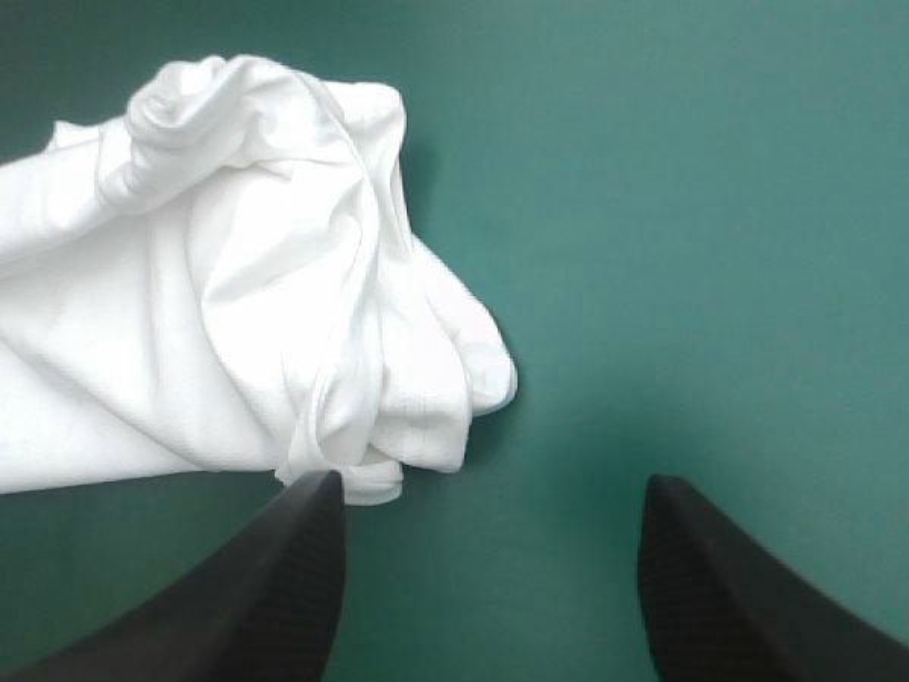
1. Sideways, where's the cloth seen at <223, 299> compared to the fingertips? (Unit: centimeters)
left: 9.2
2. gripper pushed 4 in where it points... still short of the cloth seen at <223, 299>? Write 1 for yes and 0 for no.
1
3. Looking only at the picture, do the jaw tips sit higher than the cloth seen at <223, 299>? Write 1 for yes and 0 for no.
0
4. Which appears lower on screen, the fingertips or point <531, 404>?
the fingertips
